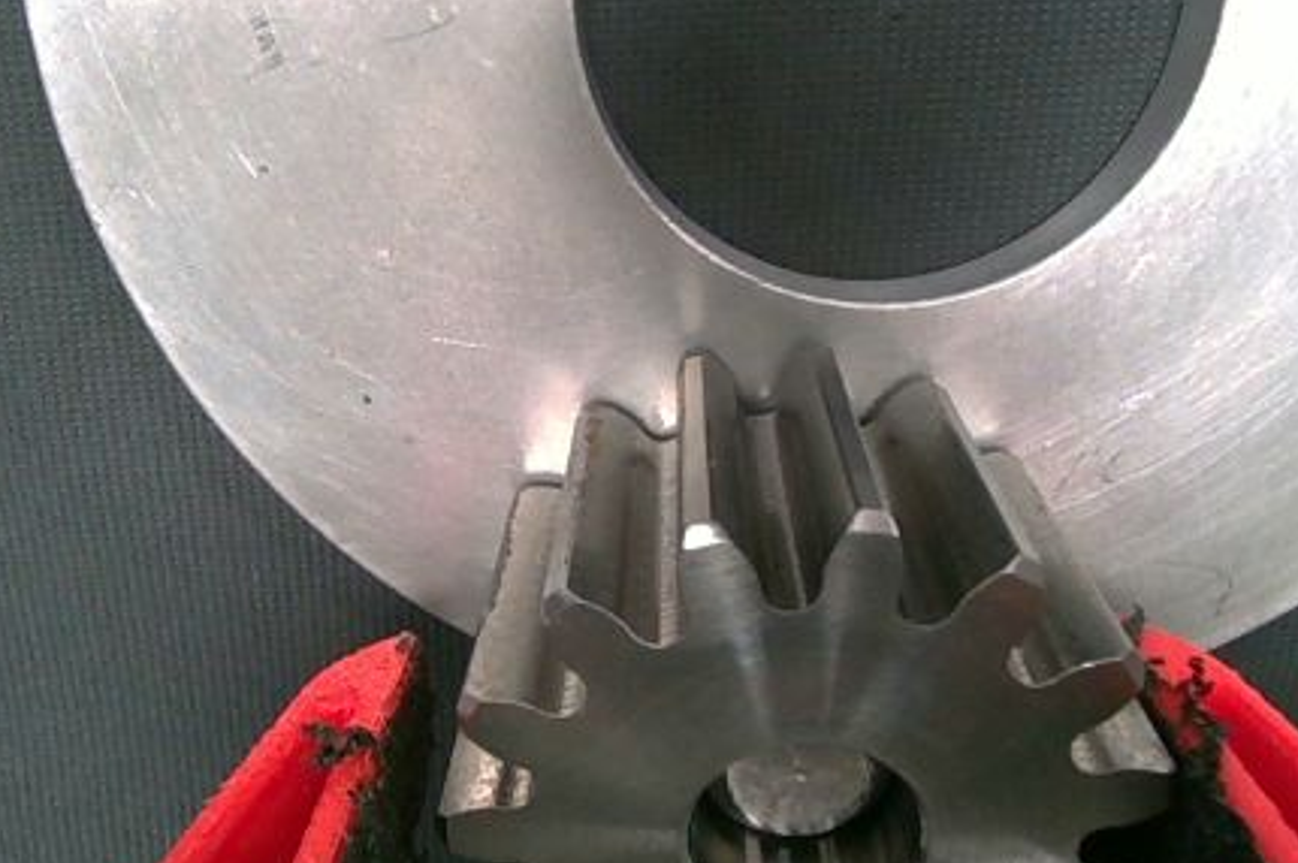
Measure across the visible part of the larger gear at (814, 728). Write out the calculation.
Physical size ≈ 4.7 cm
Endpoints: (479, 645), (1150, 813)
Size in the image = √((1150 − 479)² + (813 − 645)²) = 692 px
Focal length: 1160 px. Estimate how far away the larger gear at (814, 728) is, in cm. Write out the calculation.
Distance from the camera = focal length × physical size ÷ size in the image = 1160 × 4.7 ÷ 692 = 7.9 cm
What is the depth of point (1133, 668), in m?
0.075
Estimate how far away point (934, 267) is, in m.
0.105
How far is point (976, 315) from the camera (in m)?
0.102
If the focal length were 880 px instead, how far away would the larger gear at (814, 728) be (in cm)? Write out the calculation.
Distance from the camera = focal length × physical size ÷ size in the image = 880 × 4.7 ÷ 692 = 6.0 cm
